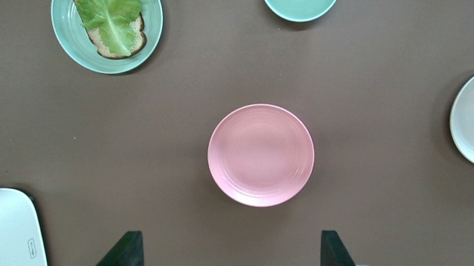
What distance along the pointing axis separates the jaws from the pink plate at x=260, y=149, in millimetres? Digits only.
418
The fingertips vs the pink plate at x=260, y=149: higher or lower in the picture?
lower
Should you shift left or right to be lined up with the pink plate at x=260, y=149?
right
